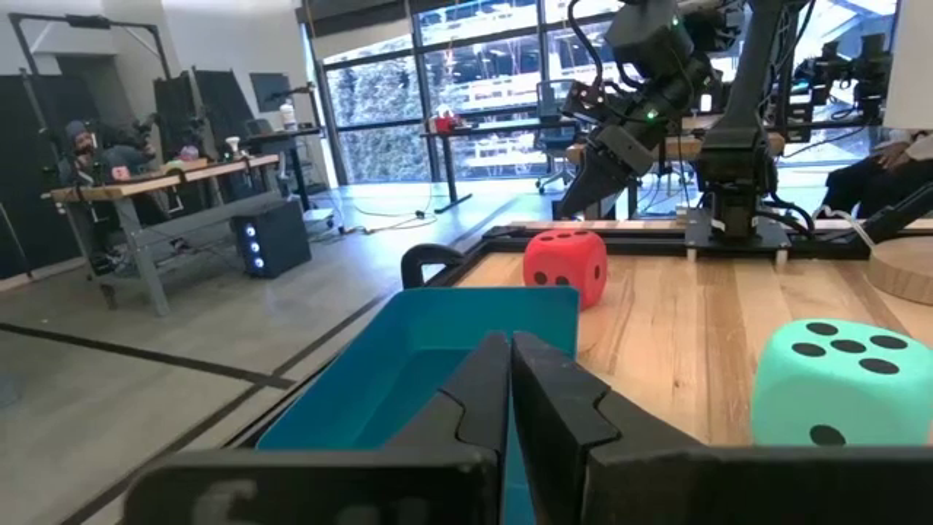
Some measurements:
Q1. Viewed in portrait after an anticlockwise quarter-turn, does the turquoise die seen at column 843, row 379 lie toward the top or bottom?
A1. top

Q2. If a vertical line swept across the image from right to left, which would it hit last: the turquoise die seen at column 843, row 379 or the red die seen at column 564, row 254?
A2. the red die

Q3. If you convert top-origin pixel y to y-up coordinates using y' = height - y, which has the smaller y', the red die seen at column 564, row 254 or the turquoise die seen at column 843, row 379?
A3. the turquoise die

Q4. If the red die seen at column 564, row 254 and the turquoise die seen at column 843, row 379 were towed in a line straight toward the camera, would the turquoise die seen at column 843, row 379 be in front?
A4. yes

